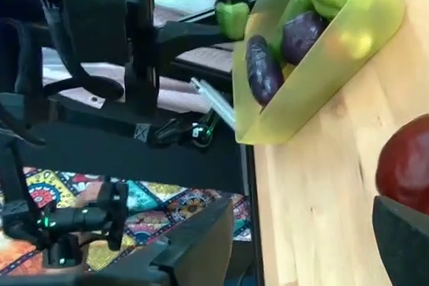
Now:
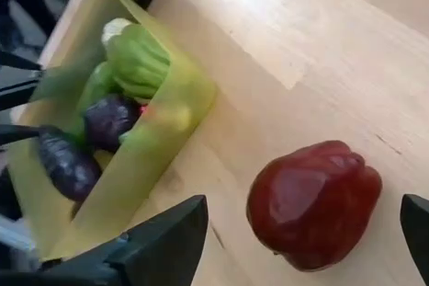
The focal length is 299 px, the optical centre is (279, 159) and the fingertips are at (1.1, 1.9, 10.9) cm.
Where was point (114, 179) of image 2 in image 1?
[287, 95]
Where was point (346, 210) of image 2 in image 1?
out of view
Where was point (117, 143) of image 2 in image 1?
[300, 60]
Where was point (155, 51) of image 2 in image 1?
out of view
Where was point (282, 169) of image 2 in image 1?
out of view
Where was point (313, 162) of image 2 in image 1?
out of view
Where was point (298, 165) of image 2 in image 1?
out of view
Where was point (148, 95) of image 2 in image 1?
[332, 17]
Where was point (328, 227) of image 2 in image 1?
out of view
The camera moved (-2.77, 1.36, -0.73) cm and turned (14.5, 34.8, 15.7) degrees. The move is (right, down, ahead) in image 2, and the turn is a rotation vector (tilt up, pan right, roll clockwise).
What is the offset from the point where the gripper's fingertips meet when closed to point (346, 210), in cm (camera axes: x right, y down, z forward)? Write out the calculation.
In image 1: out of view, so can't triangulate
Estimated depth ≈ 17.1 cm
Right of the camera = (x − centre x) × depth / focal length = (346 − 279) × 17.1 / 299 = 3.8 cm
Down from the camera = (y − centre y) × depth / focal length = (210 − 159) × 17.1 / 299 = 2.9 cm
Offset = (right, down, depth) − fingertips = (3.8, 2.9, 17.1) − (1.1, 1.9, 10.9) = (2.7, 1.0, 6.2) cm
Would the fingertips close on that exact spot? no
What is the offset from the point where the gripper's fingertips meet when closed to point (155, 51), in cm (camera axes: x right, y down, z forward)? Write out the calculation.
In image 1: out of view, so can't triangulate
Estimated depth ≈ 28.5 cm
Right of the camera = (x − centre x) × depth / focal length = (155 − 279) × 28.5 / 299 = -11.8 cm
Down from the camera = (y − centre y) × depth / focal length = (51 − 159) × 28.5 / 299 = -10.3 cm
Offset = (right, down, depth) − fingertips = (-11.8, -10.3, 28.5) − (1.1, 1.9, 10.9) = (-12.9, -12.2, 17.6) cm
Would the fingertips close on that exact spot? no
